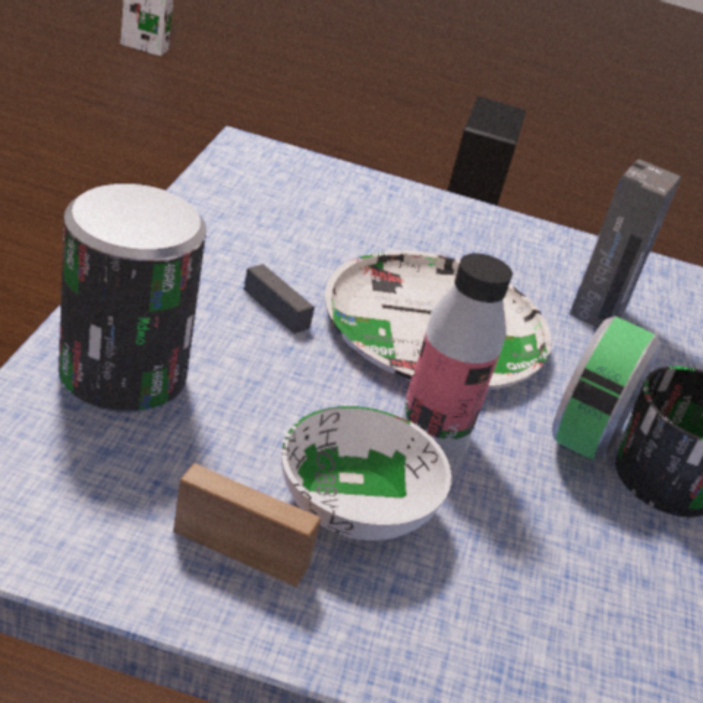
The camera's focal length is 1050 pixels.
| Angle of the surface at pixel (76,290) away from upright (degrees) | 0 |
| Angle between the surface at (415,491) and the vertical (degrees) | 44 |
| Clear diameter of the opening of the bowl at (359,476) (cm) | 8.6 |
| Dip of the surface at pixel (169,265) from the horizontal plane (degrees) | 89 |
